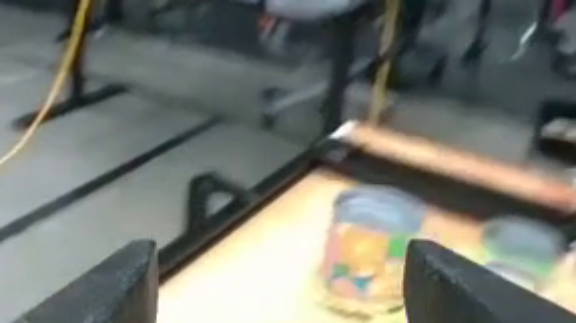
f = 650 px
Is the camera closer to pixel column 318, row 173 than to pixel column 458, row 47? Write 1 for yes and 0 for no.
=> 1
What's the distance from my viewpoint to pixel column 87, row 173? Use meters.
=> I'd estimate 2.58 m.
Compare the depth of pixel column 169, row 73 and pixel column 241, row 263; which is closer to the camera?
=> Pixel column 241, row 263 is closer to the camera.
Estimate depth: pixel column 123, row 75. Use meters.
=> 3.69 m.
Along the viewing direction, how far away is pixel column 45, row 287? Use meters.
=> It's roughly 1.90 m from the lens.
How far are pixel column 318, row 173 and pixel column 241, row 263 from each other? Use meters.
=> Best guess: 0.23 m.
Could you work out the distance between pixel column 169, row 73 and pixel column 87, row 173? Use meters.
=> About 1.35 m.
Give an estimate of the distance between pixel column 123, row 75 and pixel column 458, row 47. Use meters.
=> That's roughly 1.86 m.
